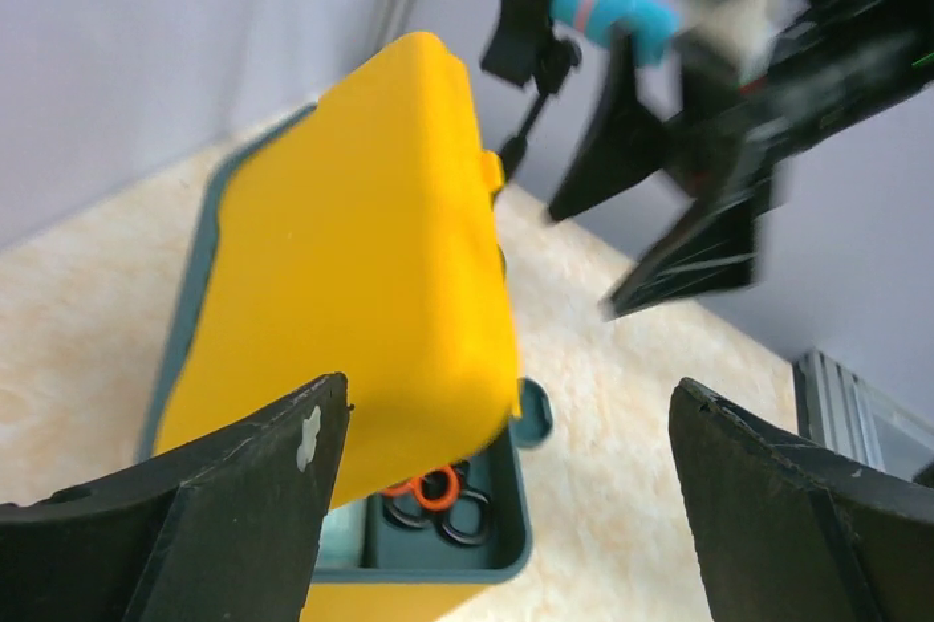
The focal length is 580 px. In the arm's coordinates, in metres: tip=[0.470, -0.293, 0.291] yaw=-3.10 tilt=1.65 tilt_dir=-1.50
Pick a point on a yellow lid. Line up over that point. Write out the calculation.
Yellow lid: at (354, 288)
Spot straight below the gripper: (489, 412)
Gap right in the image ~ -0.043 m
Gap up in the image ~ 0.048 m
Image right, in the arm's axes = (cos(yaw), sin(yaw)) = (cos(-3.10), sin(-3.10)) = (-0.999, -0.042)
Image up, in the arm's axes = (-sin(yaw), cos(yaw)) = (0.042, -0.999)
Move = gap right * image right + gap up * image up = -0.043 * (-0.999, -0.042) + 0.048 * (0.042, -0.999) = (0.045, -0.046) m
New position = tip + move = (0.470, -0.293) + (0.045, -0.046) = (0.515, -0.339) m
Distance to move = sqrt(0.045**2 + (-0.046)**2) = 0.064 m
Lined up before the move (within 0.02 m)? 0.064 >= 0.02, so no
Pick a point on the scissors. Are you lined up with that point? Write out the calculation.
Scissors: at (437, 490)
Spot straight below the gripper: (489, 412)
Gap right in the image ~ 0.027 m (measured parallel to the ground, though from here the point appears left of the landing spot)
Gap up in the image ~ 0.056 m (measured parallel to the ground, though from here the point appears below the landing spot)
Image right, in the arm's axes = (cos(yaw), sin(yaw)) = (cos(-3.10), sin(-3.10)) = (-0.999, -0.042)
Image up, in the arm's axes = (-sin(yaw), cos(yaw)) = (0.042, -0.999)
Move = gap right * image right + gap up * image up = 0.027 * (-0.999, -0.042) + 0.056 * (0.042, -0.999) = (-0.025, -0.057) m
New position = tip + move = (0.470, -0.293) + (-0.025, -0.057) = (0.445, -0.350) m
Distance to move = sqrt((-0.025)**2 + (-0.057)**2) = 0.062 m
Lined up (within 0.02 m)? 0.062 >= 0.02, so no
